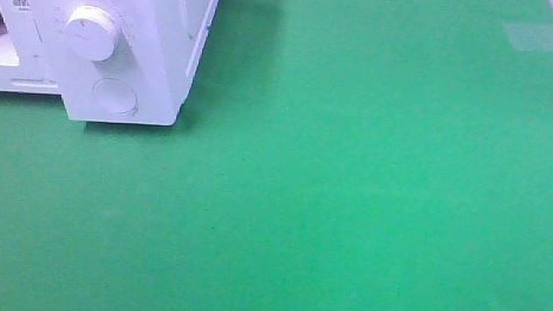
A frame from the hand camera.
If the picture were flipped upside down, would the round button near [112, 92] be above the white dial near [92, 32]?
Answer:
yes
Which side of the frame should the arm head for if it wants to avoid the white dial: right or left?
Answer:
right
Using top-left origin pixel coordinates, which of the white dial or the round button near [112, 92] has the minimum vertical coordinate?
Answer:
the white dial
